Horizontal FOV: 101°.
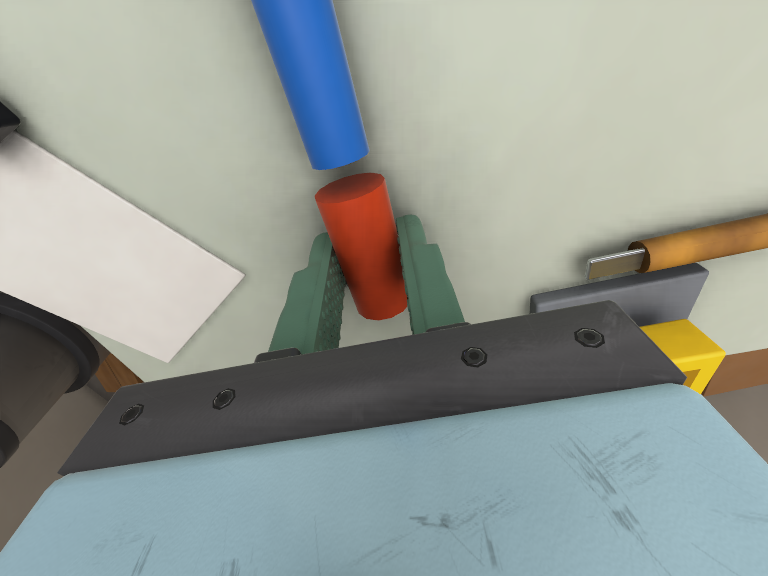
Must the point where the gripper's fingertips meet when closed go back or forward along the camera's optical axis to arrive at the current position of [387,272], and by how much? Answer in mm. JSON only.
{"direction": "back", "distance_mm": 19}

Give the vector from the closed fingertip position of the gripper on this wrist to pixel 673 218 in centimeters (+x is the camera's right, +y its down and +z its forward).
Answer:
(14.5, -1.2, 0.1)

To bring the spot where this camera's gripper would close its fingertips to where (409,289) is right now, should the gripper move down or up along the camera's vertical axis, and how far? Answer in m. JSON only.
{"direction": "down", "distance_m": 0.022}

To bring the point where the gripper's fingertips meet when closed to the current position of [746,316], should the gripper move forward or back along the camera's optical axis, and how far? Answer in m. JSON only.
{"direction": "forward", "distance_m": 0.044}

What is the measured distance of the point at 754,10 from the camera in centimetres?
10.6

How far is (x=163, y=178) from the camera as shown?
0.131 metres

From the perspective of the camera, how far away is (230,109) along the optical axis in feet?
0.384

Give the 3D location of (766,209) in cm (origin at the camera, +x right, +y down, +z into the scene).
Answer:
(18.2, -3.7, 15.1)

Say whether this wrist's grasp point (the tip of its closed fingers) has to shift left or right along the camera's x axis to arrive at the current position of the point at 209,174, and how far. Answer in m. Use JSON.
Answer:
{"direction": "left", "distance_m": 0.065}

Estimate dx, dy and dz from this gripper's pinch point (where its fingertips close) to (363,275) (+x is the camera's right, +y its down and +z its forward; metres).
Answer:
(-0.002, 0.017, -0.021)

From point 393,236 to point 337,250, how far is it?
0.023 meters

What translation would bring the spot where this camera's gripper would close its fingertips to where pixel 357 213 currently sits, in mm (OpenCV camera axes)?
(-3, -5, -37)

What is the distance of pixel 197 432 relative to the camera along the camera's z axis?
5.9 cm

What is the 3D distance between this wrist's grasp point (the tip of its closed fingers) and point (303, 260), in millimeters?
35

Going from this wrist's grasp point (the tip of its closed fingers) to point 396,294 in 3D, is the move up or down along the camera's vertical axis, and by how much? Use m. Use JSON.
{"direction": "down", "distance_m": 0.024}

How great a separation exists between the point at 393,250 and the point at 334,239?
0.024 m

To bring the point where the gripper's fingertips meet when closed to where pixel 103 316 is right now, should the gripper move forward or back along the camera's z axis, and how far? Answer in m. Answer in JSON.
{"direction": "forward", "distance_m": 0.019}

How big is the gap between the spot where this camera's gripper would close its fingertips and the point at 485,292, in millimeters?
71

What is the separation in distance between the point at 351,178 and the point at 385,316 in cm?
6.1

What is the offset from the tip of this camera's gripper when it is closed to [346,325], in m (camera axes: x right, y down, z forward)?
(-0.015, 0.043, 0.034)
